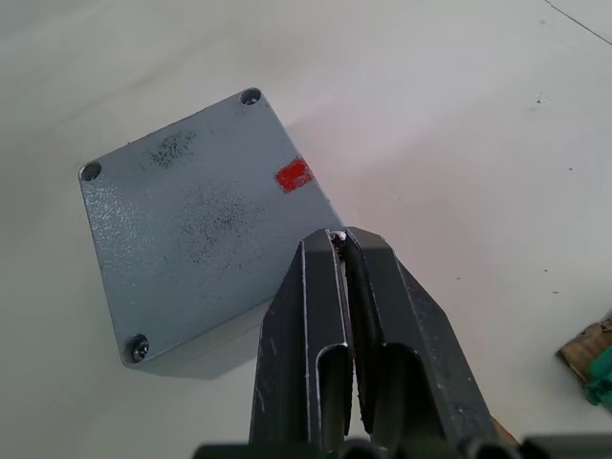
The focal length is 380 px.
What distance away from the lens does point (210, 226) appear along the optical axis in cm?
11.2

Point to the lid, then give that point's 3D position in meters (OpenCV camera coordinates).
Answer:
[196,205], at (-0.034, -0.007, 0.116)

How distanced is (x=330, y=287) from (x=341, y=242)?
26 mm

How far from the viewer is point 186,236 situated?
11.1 centimetres

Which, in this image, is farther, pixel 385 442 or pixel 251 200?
pixel 251 200

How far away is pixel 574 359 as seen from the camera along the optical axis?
0.136m

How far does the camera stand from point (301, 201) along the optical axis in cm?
11.2

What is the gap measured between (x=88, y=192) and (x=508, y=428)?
16.8 cm

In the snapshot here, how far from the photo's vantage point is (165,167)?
0.126m

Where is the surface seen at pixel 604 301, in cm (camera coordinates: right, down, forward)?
(11.8, 2.9, 14.5)

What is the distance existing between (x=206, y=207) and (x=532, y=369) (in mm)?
131

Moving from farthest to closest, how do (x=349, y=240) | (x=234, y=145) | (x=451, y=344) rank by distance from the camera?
(x=234, y=145) > (x=349, y=240) > (x=451, y=344)

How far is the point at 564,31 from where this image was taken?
216 millimetres

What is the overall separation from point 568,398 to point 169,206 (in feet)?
0.504

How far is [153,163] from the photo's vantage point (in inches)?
5.01

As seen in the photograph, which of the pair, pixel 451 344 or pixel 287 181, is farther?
pixel 287 181

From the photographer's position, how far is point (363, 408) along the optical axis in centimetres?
7.0

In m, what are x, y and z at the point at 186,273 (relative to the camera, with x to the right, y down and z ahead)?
(-0.034, 0.013, 0.105)
